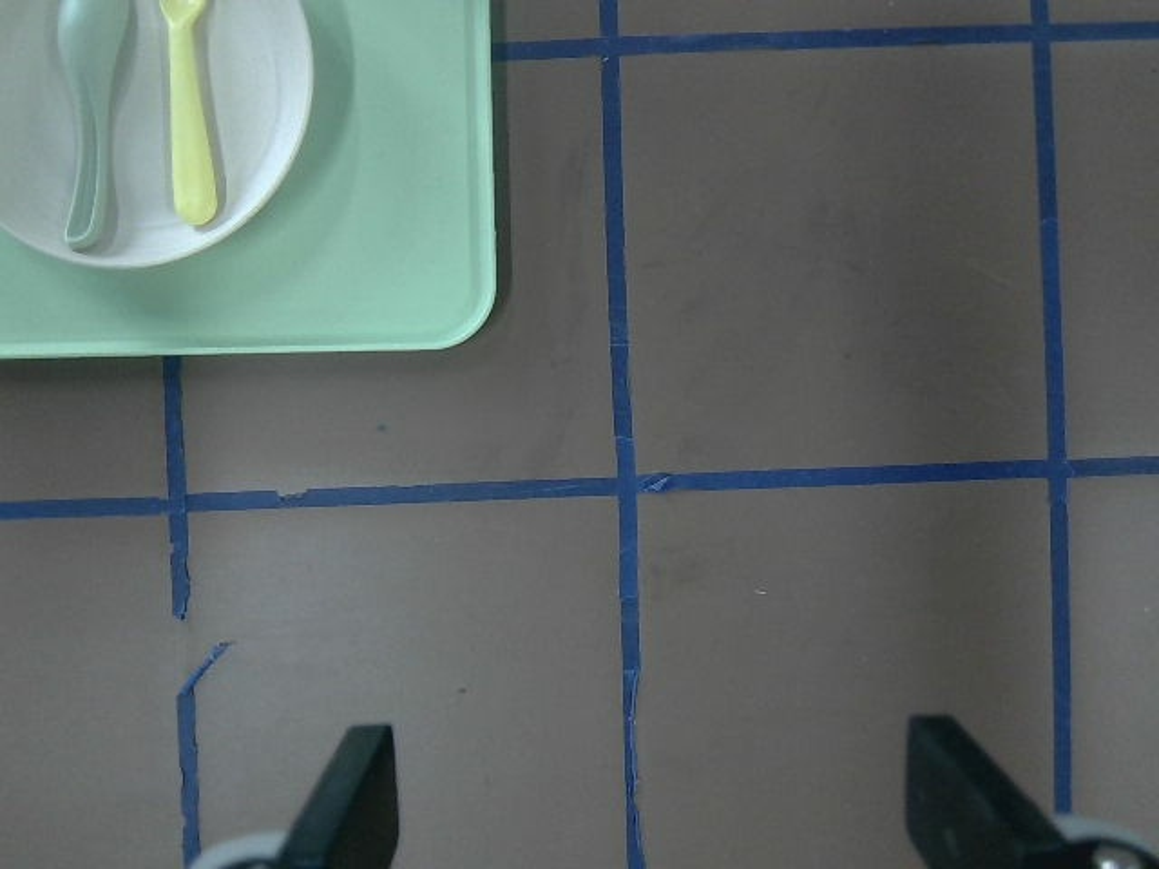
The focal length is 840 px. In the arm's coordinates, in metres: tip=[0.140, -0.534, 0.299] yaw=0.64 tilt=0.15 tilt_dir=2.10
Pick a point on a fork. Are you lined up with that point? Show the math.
Fork: pixel (194, 181)
Where the gripper would land: (602, 567)
Offset right in the picture ≈ -0.212 m
Offset up in the picture ≈ 0.210 m
Picture right, in the arm's axes = (cos(yaw), sin(yaw)) = (cos(0.64), sin(0.64)) = (0.802, 0.597)
Picture up, in the arm's axes = (-sin(yaw), cos(yaw)) = (-0.597, 0.802)
Move = offset right × picture right + offset up × picture up = -0.212 × (0.802, 0.597) + 0.210 × (-0.597, 0.802) = (-0.295, 0.042) m
Target = tip + move = (0.140, -0.534) + (-0.295, 0.042) = (-0.155, -0.492) m
Distance to move = √((-0.295)² + 0.042²) = 0.298 m
Lined up (within 0.02 m)? 0.298 ≥ 0.02, so no
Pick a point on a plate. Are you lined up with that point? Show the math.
Plate: pixel (256, 55)
Where the gripper would land: (602, 567)
Offset right in the picture ≈ -0.180 m
Offset up in the picture ≈ 0.280 m
Picture right, in the arm's axes = (cos(yaw), sin(yaw)) = (cos(0.64), sin(0.64)) = (0.802, 0.597)
Picture up, in the arm's axes = (-sin(yaw), cos(yaw)) = (-0.597, 0.802)
Move = offset right × picture right + offset up × picture up = -0.180 × (0.802, 0.597) + 0.280 × (-0.597, 0.802) = (-0.312, 0.117) m
Target = tip + move = (0.140, -0.534) + (-0.312, 0.117) = (-0.172, -0.417) m
Distance to move = √((-0.312)² + 0.117²) = 0.333 m
Lined up (within 0.02 m)? 0.333 ≥ 0.02, so no
